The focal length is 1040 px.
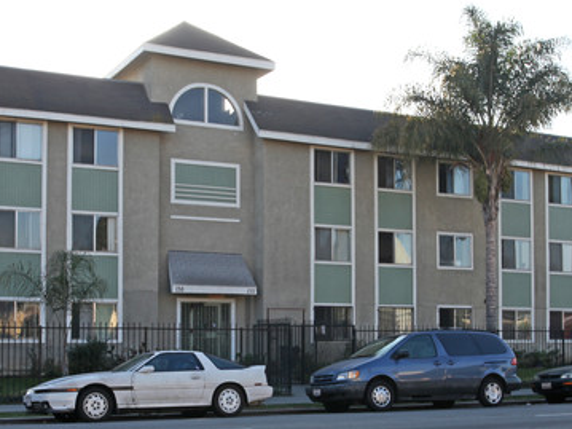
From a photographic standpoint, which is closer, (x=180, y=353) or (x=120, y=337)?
(x=180, y=353)

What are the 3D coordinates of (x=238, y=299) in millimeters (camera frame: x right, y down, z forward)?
(-1547, 2728, 33565)

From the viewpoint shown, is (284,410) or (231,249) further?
(231,249)

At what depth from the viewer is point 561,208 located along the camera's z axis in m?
41.0

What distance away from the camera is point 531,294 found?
3979cm

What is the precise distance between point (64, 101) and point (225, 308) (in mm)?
8383

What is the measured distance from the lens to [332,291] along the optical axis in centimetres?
3510

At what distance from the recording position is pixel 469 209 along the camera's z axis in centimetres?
3852

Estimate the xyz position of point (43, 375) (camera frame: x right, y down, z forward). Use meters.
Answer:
(-6.47, 4.31, 27.46)

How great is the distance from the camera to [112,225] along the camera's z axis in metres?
31.4

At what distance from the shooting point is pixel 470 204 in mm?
38611

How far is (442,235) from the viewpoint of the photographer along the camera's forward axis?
3786 cm

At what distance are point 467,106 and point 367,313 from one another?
307 inches

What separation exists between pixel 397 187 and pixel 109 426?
2215 cm

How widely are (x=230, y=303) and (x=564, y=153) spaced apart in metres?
13.3

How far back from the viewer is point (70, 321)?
29.8 metres

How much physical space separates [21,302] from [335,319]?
1089cm

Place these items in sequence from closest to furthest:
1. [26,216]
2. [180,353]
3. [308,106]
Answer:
[180,353] < [26,216] < [308,106]

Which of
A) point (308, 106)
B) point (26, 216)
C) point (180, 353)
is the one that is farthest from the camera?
point (308, 106)

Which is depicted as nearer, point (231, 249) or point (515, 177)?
point (231, 249)

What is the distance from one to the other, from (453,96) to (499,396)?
14.1m

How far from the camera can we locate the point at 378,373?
20.2 meters

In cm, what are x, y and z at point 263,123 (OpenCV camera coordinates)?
(-73, -297, 3392)
